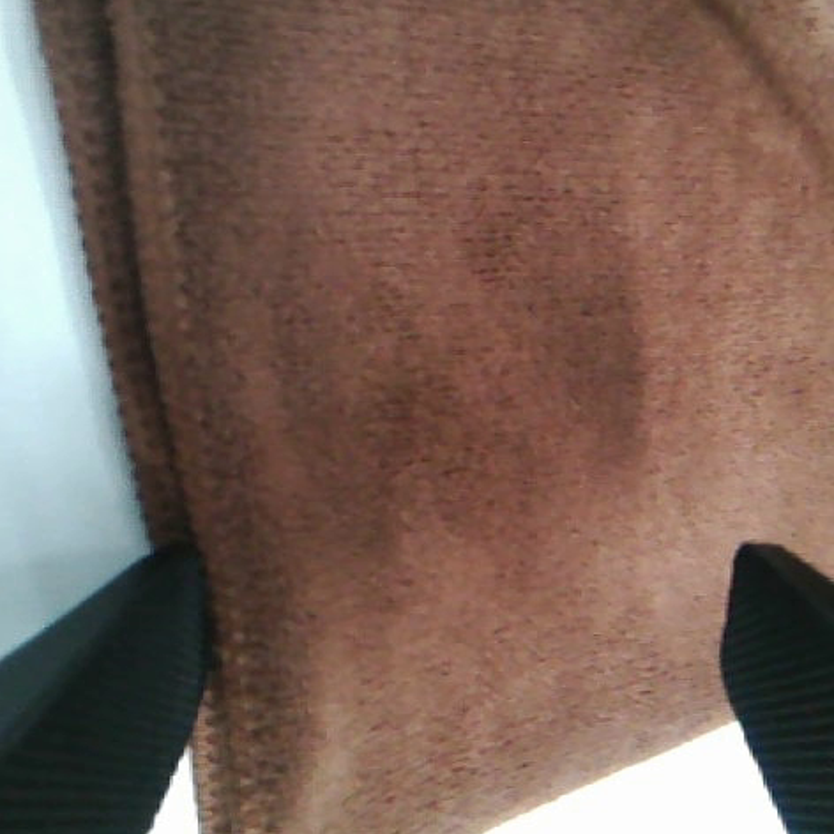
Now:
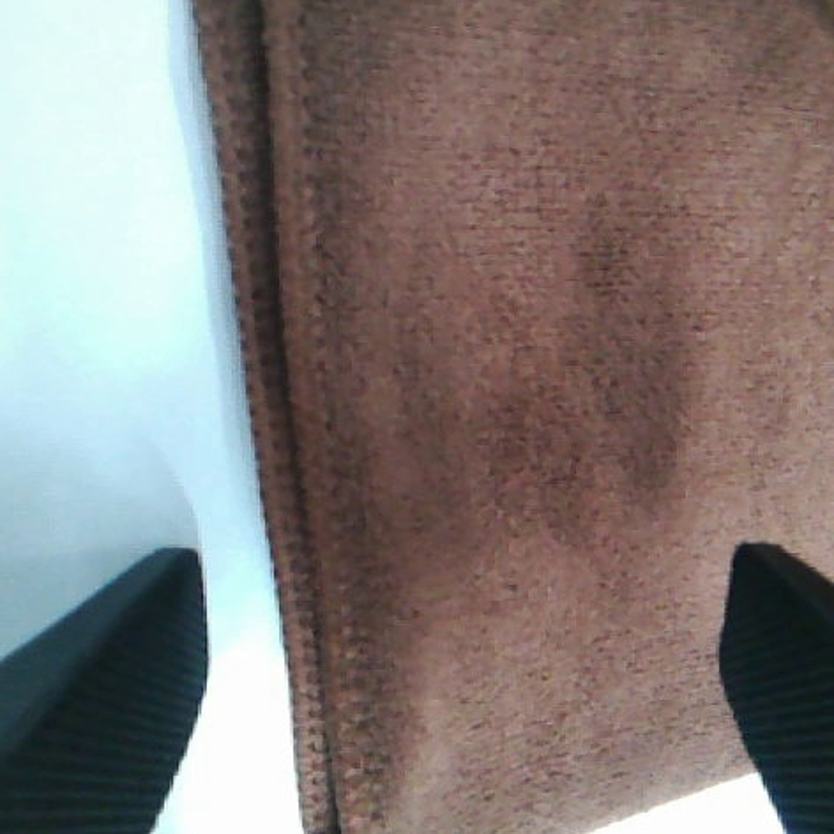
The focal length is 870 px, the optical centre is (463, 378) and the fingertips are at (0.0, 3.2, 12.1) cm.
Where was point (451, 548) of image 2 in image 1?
[342, 546]
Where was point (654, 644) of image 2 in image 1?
[555, 632]
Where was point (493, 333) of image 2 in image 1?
[376, 322]
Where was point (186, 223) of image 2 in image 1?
[31, 212]
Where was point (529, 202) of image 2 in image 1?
[407, 186]
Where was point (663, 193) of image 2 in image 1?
[546, 177]
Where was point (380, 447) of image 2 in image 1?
[263, 445]
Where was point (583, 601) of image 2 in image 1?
[482, 593]
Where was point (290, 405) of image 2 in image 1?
[162, 404]
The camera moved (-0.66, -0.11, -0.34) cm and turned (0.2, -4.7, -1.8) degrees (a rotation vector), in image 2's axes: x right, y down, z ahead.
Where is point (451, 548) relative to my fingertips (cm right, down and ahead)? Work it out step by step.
Match in image 1: (342, 546)
Lens distortion: small
With the camera's turn undone = (342, 546) rotated by (-0.2, 4.7, 1.8) degrees = (409, 545)
Parallax in x = 409 - 451 = -42 px
Pixels from centre = 409 - 463 = -54 px
Depth = (focal length * move right - pixels from centre * move ahead) / parallax = (870 * (-0.66) - (-54) * (-0.34)) / (-42) = (-574.2 - 18.36) / (-42) = -592.56 / (-42) = 14.1 cm
Right of the camera = (x - centre x) * depth / focal length = (451 - 463) * 14.1 / 870 = -0.2 cm
Down from the camera = (y - centre y) * depth / focal length = (548 - 378) * 14.1 / 870 = 2.8 cm
From the fingertips = (right, down, depth) - fingertips = (-0.2, 2.8, 14.1) - (0.0, 3.2, 12.1) = (-0.2, -0.4, 2.0) cm
Between the fingers? no
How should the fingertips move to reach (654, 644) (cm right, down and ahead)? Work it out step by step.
Match in image 1: (555, 632)
Lens distortion: small
With the camera's turn undone = (555, 632) rotated by (-0.2, 4.7, 1.8) degrees = (620, 642)
Parallax in x = 620 - 654 = -34 px
Pixels from centre = 620 - 463 = 157 px
Depth = (focal length * move right - pixels from centre * move ahead) / parallax = (870 * (-0.66) - 157 * (-0.34)) / (-34) = (-574.2 - (-53.38)) / (-34) = -520.82 / (-34) = 15.3 cm
Right of the camera = (x - centre x) * depth / focal length = (654 - 463) * 15.3 / 870 = 3.4 cm
Down from the camera = (y - centre y) * depth / focal length = (644 - 378) * 15.3 / 870 = 4.7 cm
From the fingertips = (right, down, depth) - fingertips = (3.4, 4.7, 15.3) - (0.0, 3.2, 12.1) = (3.4, 1.5, 3.2) cm
Between the fingers? no
